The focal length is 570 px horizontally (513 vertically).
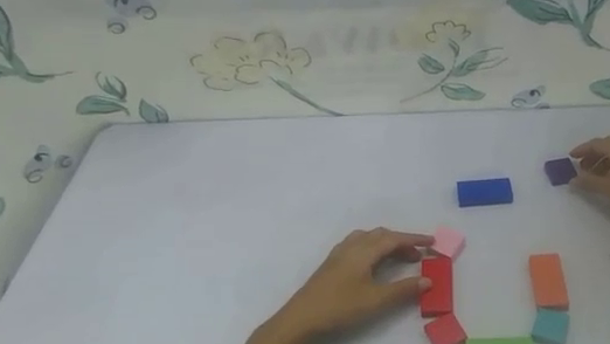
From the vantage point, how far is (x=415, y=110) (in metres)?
0.714

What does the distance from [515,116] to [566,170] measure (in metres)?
0.120

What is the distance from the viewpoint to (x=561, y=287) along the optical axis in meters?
0.512

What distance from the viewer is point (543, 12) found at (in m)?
0.565

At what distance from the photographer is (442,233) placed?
22.99 inches

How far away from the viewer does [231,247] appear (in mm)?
645

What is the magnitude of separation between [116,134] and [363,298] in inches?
16.83

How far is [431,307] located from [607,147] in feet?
0.846

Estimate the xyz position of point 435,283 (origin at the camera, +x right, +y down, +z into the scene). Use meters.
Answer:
(0.124, 0.120, 0.546)

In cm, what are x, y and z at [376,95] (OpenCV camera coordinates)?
(8.6, -10.4, 70.2)

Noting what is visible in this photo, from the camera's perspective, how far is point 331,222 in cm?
63.1

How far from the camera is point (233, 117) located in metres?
0.763

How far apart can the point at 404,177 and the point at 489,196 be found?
10.2cm

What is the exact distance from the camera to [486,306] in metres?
0.518

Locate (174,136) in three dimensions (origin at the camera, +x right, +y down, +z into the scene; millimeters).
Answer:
(-153, -50, 766)

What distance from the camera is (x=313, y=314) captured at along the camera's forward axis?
1.612 ft
